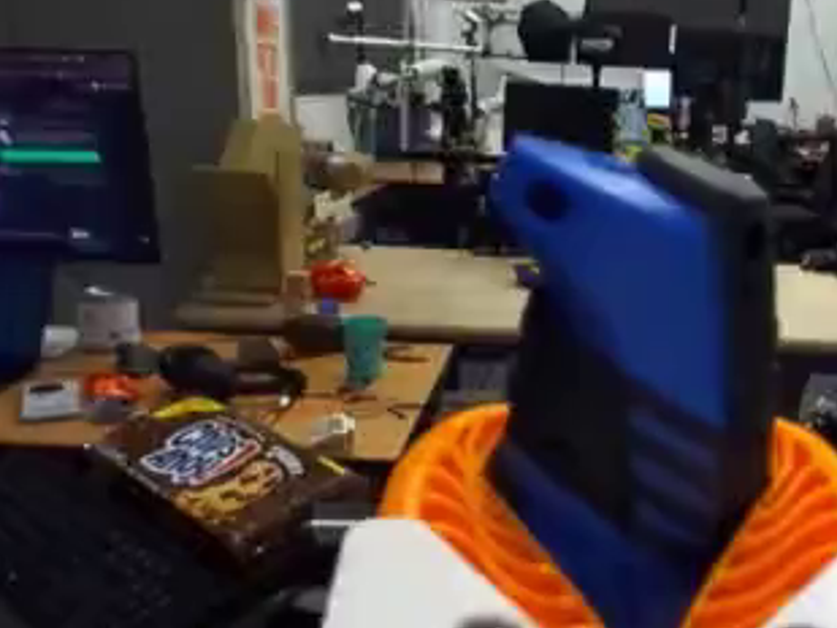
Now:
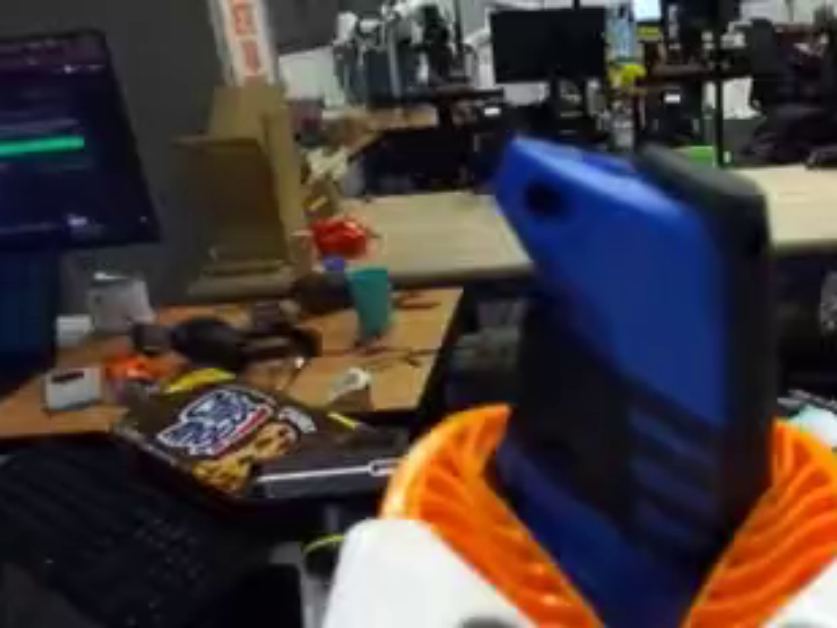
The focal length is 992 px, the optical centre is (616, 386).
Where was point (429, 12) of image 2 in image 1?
[449, 73]
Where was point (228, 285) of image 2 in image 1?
[219, 315]
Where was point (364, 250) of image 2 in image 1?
[358, 296]
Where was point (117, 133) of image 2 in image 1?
[134, 153]
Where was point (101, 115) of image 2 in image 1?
[121, 133]
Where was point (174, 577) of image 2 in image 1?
[141, 607]
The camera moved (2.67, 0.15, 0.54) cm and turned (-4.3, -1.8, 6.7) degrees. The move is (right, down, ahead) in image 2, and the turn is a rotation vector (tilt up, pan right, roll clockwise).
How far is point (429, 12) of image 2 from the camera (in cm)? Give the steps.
In image 1: (449, 73)
Lens distortion: small
Without the rotation = (449, 73) rotated by (4.3, 1.8, -6.7) degrees = (436, 12)
Parallax in x = 436 - 429 = 7 px, too small to triangulate
Depth by eye: about 437.4 cm
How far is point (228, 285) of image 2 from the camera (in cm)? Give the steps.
In image 1: (219, 315)
Lens distortion: small
Without the rotation = (219, 315) rotated by (4.3, 1.8, -6.7) degrees = (242, 286)
Parallax in x = 242 - 228 = 14 px
Pixels from centre = 242 - 616 = -374 px
Depth = (focal length * move right - pixels from centre * move ahead) / parallax = (992 * 2.67 - (-374) * 0.54) / 14 = (2648.64 - (-201.96)) / 14 = 2850.6 / 14 = 203.6 cm
